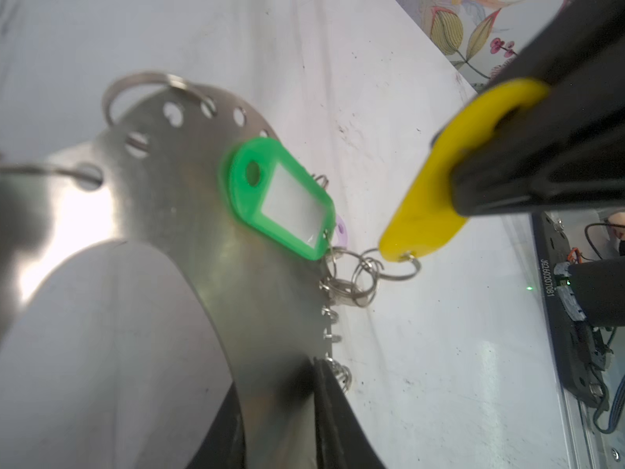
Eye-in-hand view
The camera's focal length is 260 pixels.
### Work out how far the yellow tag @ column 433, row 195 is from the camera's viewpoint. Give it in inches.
2.5

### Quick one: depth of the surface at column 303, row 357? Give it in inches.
3.5

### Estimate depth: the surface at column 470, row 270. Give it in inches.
9.6

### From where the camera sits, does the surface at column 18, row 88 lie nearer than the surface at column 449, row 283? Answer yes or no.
yes

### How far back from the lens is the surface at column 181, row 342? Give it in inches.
4.0

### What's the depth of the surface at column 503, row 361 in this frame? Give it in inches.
9.0

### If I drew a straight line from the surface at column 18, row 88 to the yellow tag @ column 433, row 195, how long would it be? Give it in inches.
6.0

